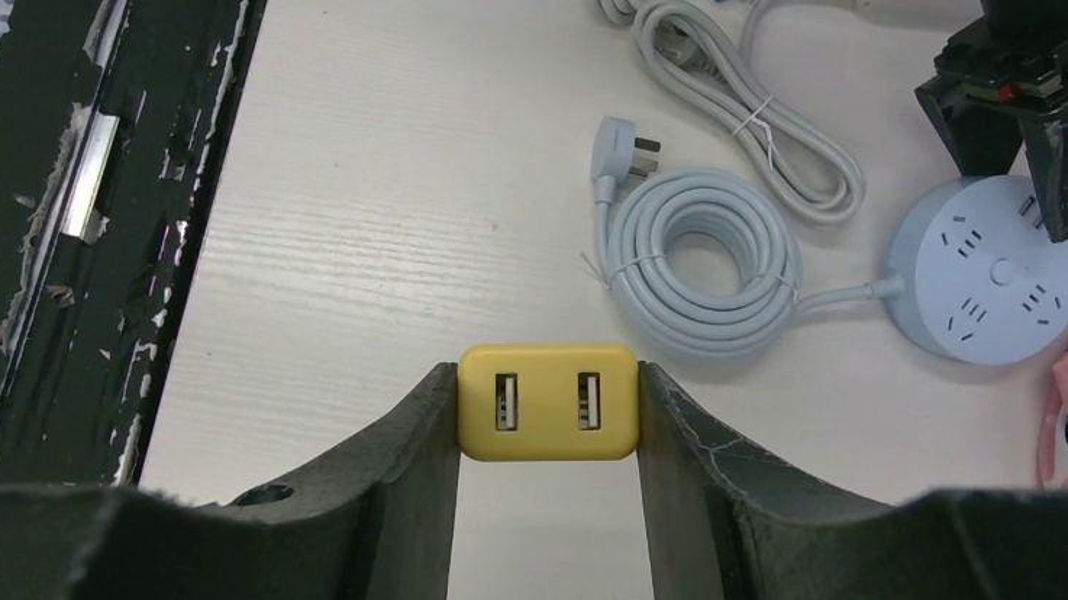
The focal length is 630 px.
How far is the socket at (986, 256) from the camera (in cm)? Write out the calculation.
Physical span ≈ 11.0 cm
Opposite edges: (986, 177), (986, 365)
Apparent span = 365 − 177 = 188 px
Depth = focal length × physical span / apparent span = 630 × 11.0 / 188 = 36.9 cm
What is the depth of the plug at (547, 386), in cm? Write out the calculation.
Physical span ≈ 2.5 cm
Opposite edges: (547, 344), (547, 460)
Apparent span = 460 − 344 = 116 px
Depth = focal length × physical span / apparent span = 630 × 2.5 / 116 = 13.6 cm
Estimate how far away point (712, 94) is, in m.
0.372
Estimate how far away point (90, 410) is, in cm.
29.9
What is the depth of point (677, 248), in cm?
36.9
